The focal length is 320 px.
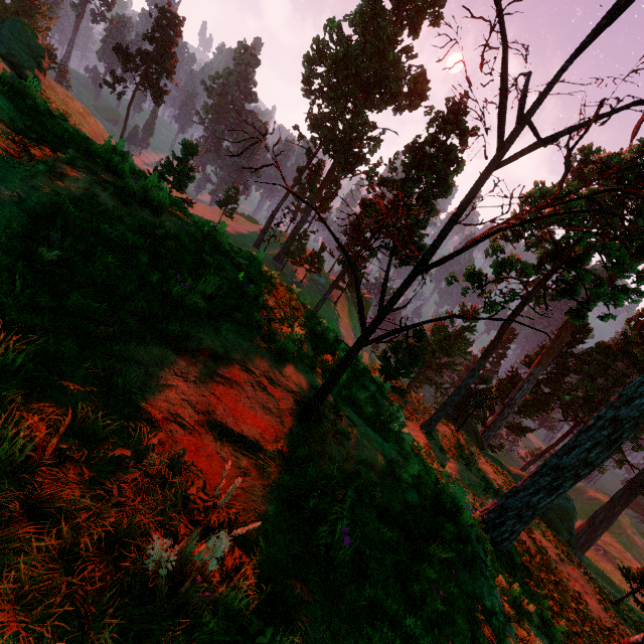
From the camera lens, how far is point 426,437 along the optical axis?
2036cm

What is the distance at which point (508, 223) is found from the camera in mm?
2572

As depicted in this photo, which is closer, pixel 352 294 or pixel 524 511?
pixel 524 511

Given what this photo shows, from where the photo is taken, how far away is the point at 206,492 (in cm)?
260

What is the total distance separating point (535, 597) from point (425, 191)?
26.3 metres

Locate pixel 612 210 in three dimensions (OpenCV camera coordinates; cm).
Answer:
(1688, -646, 1872)

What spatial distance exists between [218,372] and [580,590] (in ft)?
61.7

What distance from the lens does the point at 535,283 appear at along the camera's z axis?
1938cm

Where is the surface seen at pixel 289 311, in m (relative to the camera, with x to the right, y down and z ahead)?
(-0.75, -0.24, 7.34)

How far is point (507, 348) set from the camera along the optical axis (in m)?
69.6

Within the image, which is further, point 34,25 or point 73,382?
point 34,25

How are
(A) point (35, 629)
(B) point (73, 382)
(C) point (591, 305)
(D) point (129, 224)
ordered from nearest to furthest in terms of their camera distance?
1. (A) point (35, 629)
2. (B) point (73, 382)
3. (D) point (129, 224)
4. (C) point (591, 305)

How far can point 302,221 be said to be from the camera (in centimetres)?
4484

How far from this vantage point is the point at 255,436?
11.5ft

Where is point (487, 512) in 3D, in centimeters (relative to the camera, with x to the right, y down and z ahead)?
(554, 638, 1077)

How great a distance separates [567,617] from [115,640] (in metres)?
15.1

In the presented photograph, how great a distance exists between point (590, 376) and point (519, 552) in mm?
36713

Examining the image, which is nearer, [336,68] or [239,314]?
[239,314]

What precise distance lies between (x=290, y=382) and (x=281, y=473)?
1.47 meters

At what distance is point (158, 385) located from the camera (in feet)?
10.4

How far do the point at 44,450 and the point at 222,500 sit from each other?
1.26 metres

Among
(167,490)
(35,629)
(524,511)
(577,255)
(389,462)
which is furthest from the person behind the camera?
(577,255)

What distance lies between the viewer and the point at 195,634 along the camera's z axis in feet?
5.74
